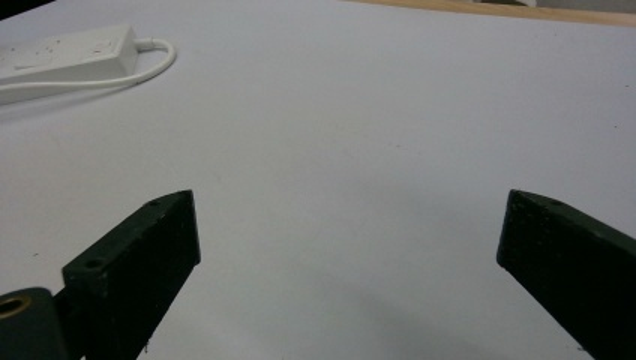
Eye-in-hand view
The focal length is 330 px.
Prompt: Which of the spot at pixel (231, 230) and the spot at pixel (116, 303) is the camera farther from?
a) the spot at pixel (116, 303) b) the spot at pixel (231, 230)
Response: b) the spot at pixel (231, 230)

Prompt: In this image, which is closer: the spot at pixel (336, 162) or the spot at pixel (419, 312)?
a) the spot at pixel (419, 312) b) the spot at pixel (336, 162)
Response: a) the spot at pixel (419, 312)

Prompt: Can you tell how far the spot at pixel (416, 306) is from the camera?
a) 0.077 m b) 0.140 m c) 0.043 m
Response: b) 0.140 m

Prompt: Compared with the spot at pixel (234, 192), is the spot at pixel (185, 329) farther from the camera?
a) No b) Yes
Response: a) No

